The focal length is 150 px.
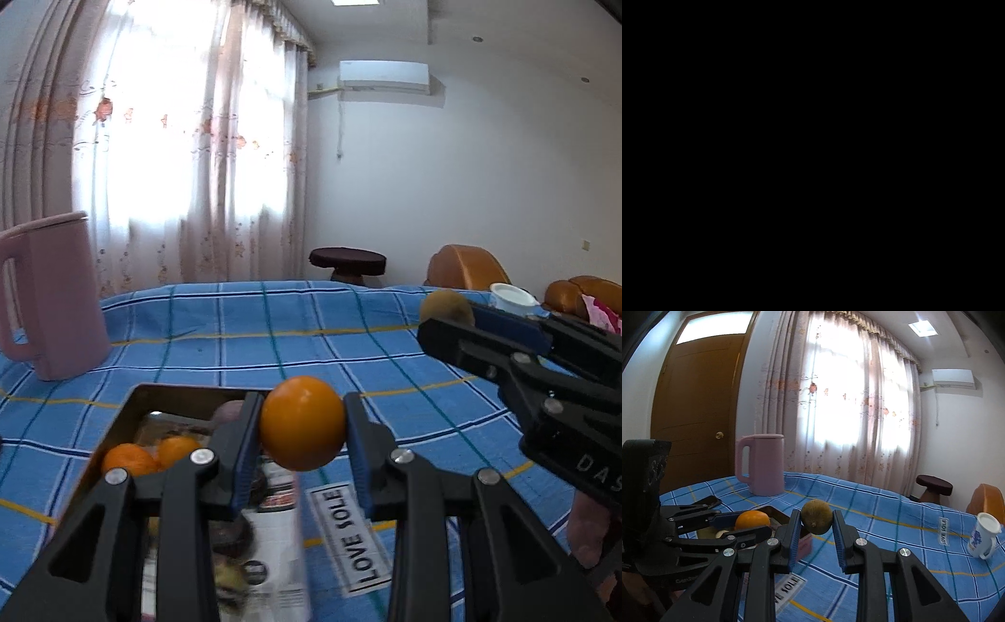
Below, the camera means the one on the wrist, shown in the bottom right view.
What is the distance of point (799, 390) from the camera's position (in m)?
1.03

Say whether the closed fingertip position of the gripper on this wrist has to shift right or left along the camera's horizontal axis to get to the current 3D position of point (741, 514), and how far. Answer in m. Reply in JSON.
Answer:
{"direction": "left", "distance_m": 0.082}

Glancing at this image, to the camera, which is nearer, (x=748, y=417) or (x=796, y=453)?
(x=748, y=417)

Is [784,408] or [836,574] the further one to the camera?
[784,408]

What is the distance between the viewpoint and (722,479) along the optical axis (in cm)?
51.2

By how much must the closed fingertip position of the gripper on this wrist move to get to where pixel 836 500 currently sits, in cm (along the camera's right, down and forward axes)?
(6.6, 4.3, 33.6)

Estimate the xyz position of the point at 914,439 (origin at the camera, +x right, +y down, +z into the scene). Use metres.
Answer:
(1.549, -0.569, 1.864)

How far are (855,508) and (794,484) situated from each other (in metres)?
0.26

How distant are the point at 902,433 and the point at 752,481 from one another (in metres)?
2.02

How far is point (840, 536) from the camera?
8.4 centimetres

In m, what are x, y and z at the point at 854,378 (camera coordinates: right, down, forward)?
(0.387, -0.959, 1.187)

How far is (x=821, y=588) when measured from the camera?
17.9cm

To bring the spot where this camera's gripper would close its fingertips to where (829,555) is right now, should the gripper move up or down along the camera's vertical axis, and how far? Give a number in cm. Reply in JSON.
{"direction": "down", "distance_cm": 11.8}

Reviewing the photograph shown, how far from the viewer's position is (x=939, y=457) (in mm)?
1702

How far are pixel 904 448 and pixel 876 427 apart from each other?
723 mm

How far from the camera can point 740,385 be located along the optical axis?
89.0 cm

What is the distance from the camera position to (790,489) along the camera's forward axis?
56.0 cm

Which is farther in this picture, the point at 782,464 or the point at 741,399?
the point at 741,399

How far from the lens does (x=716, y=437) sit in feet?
3.00

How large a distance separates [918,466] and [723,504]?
262.7 centimetres

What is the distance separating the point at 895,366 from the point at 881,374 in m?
0.55

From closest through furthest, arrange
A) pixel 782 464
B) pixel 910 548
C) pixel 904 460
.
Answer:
pixel 910 548 → pixel 782 464 → pixel 904 460

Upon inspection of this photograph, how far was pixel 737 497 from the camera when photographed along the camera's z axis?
1.486 ft

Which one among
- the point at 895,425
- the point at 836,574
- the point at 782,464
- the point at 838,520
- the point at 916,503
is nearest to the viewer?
the point at 838,520

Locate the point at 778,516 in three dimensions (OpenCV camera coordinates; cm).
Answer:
(-8.6, 9.5, 33.1)

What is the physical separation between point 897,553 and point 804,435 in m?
1.16

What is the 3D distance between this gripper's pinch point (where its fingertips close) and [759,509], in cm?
23.9
